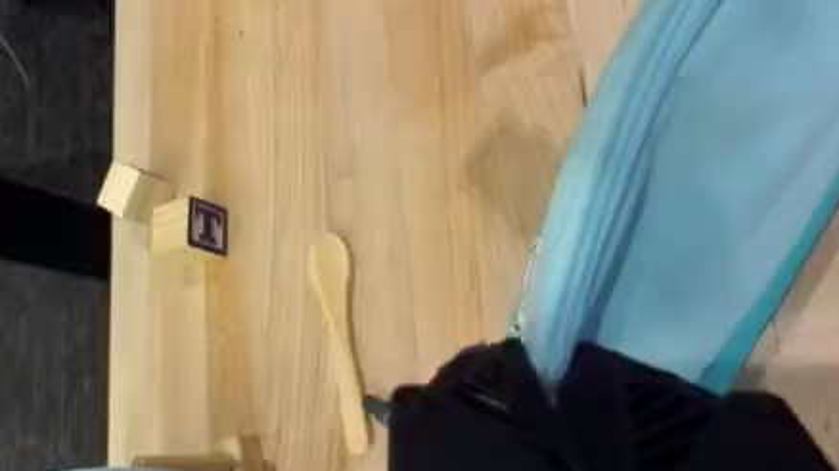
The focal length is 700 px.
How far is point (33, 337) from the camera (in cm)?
204.6
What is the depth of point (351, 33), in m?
0.373
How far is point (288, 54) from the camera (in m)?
0.398
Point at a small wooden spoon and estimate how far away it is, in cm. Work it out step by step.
Position in the image: (330, 269)
Edge pixels: (326, 234), (349, 451)
Size in the image = sqrt((349 - 326)^2 + (451 - 234)^2) = 218 px
True size: about 10.9 cm
Depth = focal length * true size / size in the image = 700 * 10.9 / 218 = 35.0 cm
